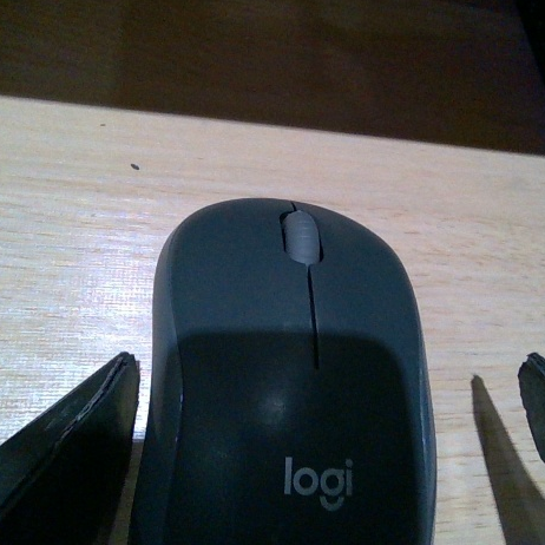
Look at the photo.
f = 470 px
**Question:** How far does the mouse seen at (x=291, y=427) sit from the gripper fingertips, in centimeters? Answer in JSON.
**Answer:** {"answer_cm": 2}

